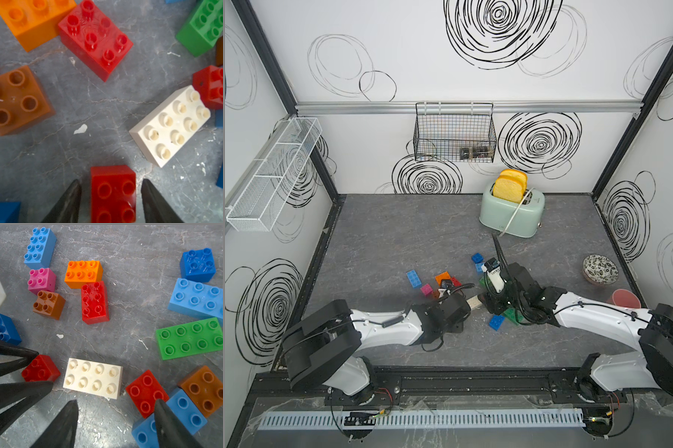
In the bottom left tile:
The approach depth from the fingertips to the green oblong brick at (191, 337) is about 62 mm.
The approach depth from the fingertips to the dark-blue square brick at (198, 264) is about 111 mm.
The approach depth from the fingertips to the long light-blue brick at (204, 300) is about 86 mm.
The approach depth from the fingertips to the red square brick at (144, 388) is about 39 mm.
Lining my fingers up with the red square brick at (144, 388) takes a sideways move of 29 mm right.
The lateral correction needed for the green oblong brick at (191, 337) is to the right.
